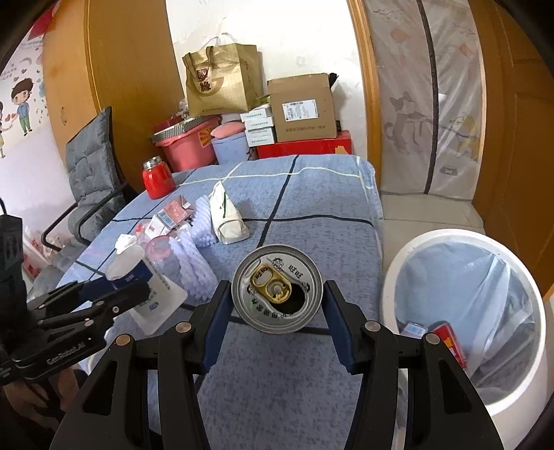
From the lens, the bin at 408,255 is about 208 millimetres away.
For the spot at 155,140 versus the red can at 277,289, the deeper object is the spot at 155,140.
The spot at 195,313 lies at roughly 86 millimetres from the camera.
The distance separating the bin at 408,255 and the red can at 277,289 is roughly 180 millimetres.
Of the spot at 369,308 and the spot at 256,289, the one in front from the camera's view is the spot at 256,289.
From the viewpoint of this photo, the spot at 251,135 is 821 millimetres away.
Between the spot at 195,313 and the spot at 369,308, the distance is 151 millimetres.
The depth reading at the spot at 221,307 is 92 millimetres.
